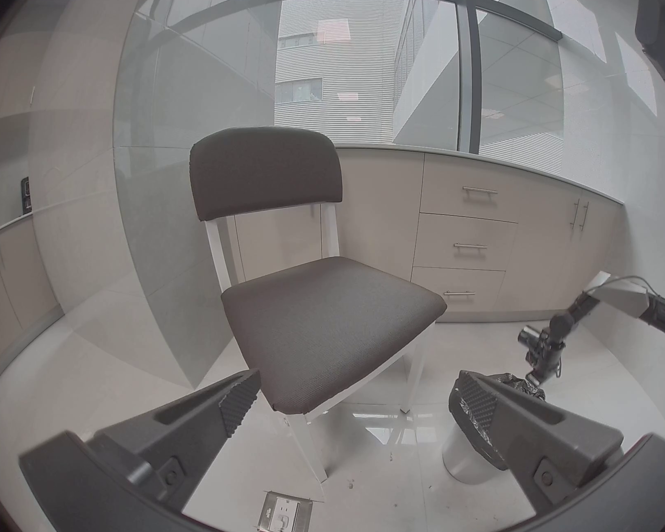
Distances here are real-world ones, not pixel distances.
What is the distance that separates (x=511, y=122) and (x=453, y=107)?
37.4 centimetres

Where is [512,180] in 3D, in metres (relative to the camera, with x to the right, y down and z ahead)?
(0.689, -0.343, 0.618)

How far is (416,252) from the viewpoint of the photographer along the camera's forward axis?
0.809 m

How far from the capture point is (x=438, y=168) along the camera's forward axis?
0.669 m

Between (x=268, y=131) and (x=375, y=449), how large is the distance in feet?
2.887

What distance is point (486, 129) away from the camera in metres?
0.905

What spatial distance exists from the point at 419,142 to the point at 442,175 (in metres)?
0.577

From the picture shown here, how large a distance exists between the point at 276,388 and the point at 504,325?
121.6cm

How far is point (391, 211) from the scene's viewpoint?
76.3cm

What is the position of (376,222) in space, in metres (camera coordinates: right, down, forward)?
(0.167, -0.166, 0.788)

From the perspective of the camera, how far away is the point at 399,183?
2.348ft

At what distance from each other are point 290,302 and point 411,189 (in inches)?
23.53

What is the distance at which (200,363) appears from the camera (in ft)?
2.314

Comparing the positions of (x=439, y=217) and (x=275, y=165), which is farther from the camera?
(x=439, y=217)

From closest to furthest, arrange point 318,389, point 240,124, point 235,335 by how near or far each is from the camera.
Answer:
point 318,389 → point 235,335 → point 240,124

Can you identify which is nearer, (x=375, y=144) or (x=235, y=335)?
(x=235, y=335)

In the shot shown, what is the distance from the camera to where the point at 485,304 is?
2.773 ft

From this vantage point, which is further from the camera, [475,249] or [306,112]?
[306,112]

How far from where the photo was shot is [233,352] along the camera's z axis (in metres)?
0.859

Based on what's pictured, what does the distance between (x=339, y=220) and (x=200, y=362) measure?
0.769 m

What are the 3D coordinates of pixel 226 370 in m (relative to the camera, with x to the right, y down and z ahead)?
(-0.434, 0.416, 0.760)

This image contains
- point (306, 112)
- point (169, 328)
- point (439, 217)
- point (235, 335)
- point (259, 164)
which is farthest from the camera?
point (306, 112)

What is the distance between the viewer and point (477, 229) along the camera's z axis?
725mm
